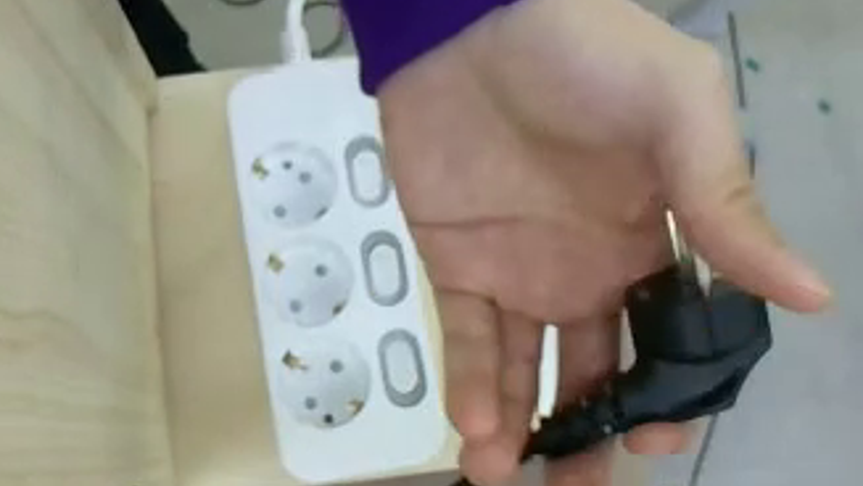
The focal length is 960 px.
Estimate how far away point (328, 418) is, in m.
0.384
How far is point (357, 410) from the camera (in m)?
0.385
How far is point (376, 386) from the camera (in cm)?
38.7
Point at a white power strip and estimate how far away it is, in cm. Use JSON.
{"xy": [336, 270], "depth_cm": 39.4}
